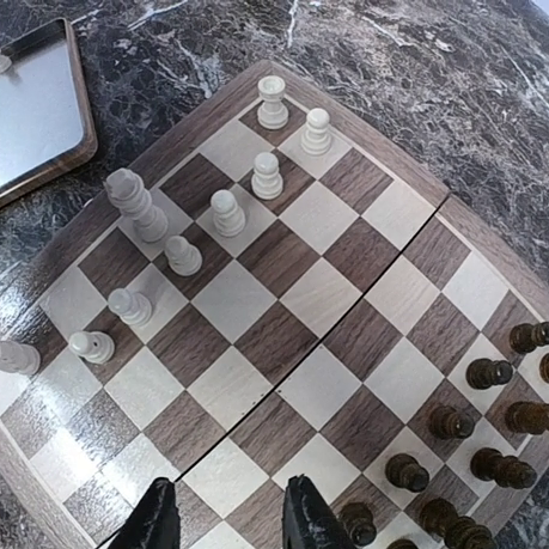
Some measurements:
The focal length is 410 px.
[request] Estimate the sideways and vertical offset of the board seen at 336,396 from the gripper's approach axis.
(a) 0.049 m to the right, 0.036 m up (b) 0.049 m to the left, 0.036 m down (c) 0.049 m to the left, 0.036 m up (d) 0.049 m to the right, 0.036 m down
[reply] d
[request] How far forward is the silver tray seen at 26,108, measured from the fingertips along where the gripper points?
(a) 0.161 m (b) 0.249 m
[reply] b
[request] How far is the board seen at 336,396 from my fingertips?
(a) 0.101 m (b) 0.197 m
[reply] a
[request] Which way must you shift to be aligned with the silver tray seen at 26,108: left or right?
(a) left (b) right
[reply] a
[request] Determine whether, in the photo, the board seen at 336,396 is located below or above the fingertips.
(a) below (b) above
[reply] b
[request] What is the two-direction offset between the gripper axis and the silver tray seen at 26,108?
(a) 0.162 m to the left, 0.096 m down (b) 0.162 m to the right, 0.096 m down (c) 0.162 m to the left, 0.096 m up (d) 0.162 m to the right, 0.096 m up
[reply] c
